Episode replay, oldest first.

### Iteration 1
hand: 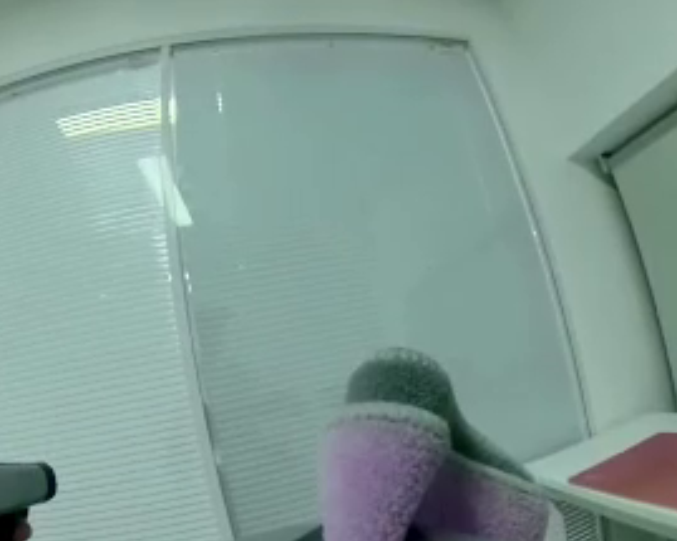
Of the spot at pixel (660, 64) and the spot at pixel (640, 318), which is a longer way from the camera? spot at pixel (640, 318)
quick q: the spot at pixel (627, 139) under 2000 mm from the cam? yes
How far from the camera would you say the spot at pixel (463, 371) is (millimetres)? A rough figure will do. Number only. 1093

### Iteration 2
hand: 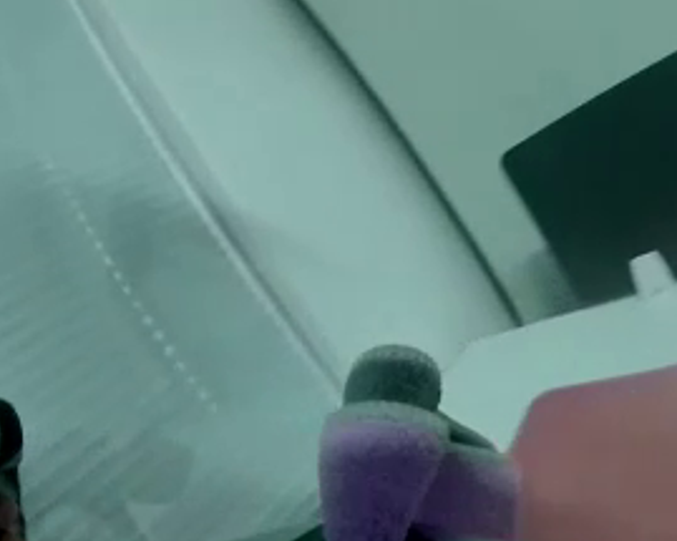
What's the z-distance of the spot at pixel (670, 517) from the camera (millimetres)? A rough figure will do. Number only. 160
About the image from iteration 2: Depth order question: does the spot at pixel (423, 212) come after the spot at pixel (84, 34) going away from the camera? yes
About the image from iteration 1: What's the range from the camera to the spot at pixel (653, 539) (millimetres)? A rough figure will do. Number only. 939
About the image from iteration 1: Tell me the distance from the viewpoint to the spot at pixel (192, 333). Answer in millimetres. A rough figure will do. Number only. 1017
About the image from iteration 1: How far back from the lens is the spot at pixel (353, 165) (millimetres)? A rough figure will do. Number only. 1264
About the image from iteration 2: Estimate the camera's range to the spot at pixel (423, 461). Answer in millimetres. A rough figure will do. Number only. 86
